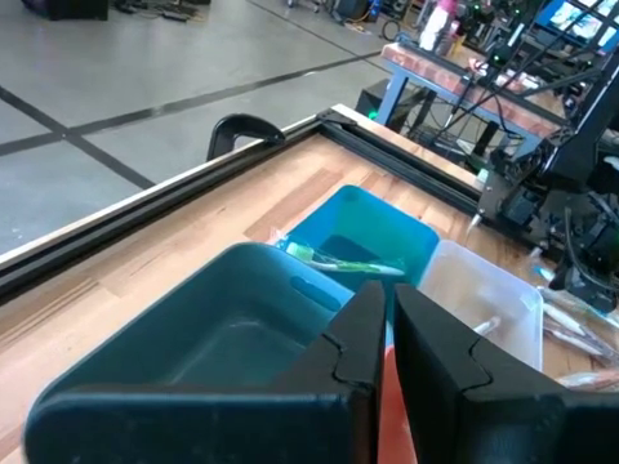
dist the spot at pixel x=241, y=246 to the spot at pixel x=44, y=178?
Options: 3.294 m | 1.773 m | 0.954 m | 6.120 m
1.773 m
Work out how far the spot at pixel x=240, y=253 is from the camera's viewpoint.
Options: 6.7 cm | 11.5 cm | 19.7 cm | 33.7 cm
33.7 cm
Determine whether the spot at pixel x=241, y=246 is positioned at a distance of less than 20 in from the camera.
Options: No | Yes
Yes
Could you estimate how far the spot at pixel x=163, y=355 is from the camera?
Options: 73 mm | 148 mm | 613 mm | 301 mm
301 mm
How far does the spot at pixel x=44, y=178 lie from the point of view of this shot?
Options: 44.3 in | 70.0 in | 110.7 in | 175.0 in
70.0 in
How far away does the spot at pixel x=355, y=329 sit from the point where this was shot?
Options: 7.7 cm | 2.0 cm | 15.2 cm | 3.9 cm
7.7 cm
